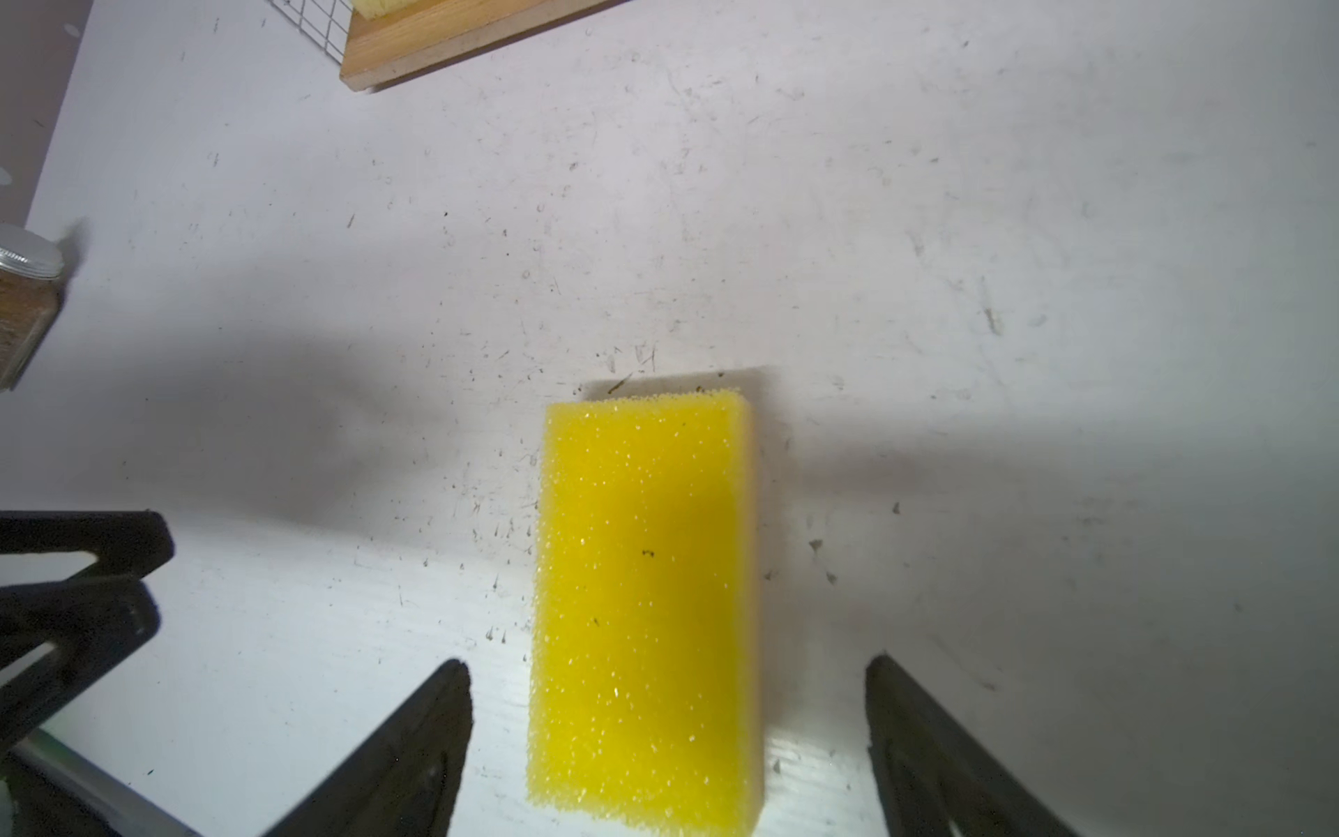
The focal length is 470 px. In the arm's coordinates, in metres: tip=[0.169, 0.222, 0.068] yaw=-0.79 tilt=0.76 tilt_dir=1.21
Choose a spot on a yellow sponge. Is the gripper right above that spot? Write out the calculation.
Yellow sponge: at (644, 675)
Where the gripper would land: (717, 633)
Gap right in the image ≈ -0.023 m
Gap up in the image ≈ -0.012 m
Image right, in the arm's axes = (cos(yaw), sin(yaw)) = (cos(-0.79), sin(-0.79)) = (0.704, -0.710)
Image up, in the arm's axes = (-sin(yaw), cos(yaw)) = (0.710, 0.704)
Move = gap right × image right + gap up × image up = -0.023 × (0.704, -0.710) + (-0.012) × (0.710, 0.704) = (-0.025, 0.008) m
Goal = tip + move = (0.169, 0.222) + (-0.025, 0.008) = (0.144, 0.230) m
Length of the move = √((-0.025)² + 0.008²) = 0.026 m
Lined up (within 0.02 m)? 0.026 ≥ 0.02, so no
